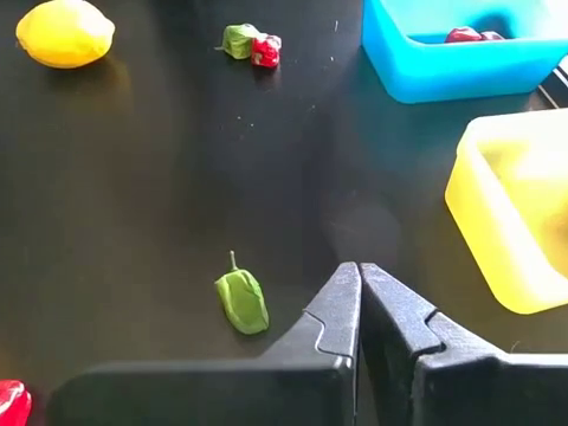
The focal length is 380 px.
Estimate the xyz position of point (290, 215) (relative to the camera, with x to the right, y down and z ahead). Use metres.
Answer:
(0.006, 0.002, 0.281)

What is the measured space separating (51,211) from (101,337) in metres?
0.10

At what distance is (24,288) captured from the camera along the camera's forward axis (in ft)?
0.81

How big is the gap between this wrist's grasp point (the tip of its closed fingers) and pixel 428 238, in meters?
0.18

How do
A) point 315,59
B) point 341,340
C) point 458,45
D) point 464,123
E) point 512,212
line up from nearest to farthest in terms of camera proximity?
1. point 341,340
2. point 512,212
3. point 458,45
4. point 464,123
5. point 315,59

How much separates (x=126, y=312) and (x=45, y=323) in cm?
4.4

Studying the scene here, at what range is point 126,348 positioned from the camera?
22.9cm

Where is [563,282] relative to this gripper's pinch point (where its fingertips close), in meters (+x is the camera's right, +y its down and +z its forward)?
(0.127, 0.018, 0.082)

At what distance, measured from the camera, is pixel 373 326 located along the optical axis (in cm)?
8.2

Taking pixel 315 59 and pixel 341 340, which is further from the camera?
pixel 315 59

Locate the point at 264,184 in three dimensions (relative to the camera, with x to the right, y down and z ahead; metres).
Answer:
(-0.014, -0.022, 0.296)

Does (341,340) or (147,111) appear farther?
(147,111)

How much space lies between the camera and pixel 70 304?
243 millimetres

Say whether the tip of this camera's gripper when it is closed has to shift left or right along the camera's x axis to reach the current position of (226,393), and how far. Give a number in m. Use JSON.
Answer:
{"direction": "left", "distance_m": 0.028}

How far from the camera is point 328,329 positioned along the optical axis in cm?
6.6

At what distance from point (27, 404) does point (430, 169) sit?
0.987 ft

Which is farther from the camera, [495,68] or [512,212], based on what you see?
[495,68]

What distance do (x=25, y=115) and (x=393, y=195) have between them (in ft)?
0.98

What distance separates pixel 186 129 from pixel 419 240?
0.21 m

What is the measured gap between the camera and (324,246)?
267 millimetres

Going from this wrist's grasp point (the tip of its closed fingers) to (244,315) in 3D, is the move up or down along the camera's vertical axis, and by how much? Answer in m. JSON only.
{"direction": "down", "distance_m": 0.039}

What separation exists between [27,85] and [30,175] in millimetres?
102

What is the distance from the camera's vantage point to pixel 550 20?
35.0 cm

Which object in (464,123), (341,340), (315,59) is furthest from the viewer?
(315,59)

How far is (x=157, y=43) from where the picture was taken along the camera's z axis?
39.0cm

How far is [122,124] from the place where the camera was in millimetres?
327

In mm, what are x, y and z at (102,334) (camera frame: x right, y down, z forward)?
(-104, 70, 233)
